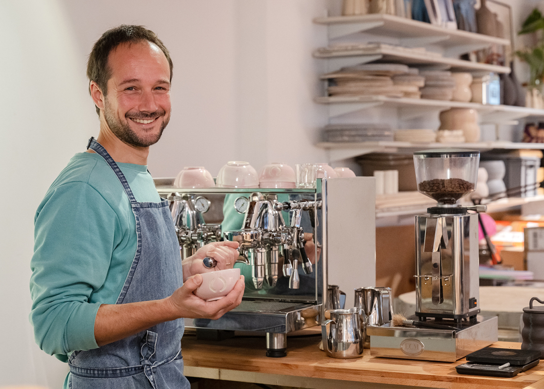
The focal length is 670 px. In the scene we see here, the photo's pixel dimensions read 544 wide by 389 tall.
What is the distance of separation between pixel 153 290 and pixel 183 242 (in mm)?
719

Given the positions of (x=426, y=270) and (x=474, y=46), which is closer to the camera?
(x=426, y=270)

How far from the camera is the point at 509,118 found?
5211 millimetres

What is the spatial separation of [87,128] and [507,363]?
162 cm

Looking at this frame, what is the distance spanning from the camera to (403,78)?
3758mm

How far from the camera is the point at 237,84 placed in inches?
130

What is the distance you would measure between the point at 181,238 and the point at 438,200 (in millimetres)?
807

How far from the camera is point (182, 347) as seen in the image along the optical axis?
2.08 meters

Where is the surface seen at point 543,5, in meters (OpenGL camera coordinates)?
(2.37, 1.65, -5.86)

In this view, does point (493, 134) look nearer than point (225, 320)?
No

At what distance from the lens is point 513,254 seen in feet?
14.8

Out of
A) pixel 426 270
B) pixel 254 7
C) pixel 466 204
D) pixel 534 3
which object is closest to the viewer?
pixel 426 270

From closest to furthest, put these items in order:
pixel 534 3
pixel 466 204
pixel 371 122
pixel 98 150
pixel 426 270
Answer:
pixel 98 150
pixel 426 270
pixel 371 122
pixel 466 204
pixel 534 3

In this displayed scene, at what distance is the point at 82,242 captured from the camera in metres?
1.26

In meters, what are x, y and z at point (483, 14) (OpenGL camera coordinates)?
(1.49, 1.27, -4.73)

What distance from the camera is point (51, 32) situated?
2285 mm

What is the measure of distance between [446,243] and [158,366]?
0.91m

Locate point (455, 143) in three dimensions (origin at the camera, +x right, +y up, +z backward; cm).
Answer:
(116, 32, -423)

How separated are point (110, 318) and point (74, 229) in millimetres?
184

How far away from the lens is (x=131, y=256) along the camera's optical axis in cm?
138

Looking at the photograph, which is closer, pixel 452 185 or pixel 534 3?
pixel 452 185

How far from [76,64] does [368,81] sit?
1743 millimetres

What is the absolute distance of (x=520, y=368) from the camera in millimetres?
1666
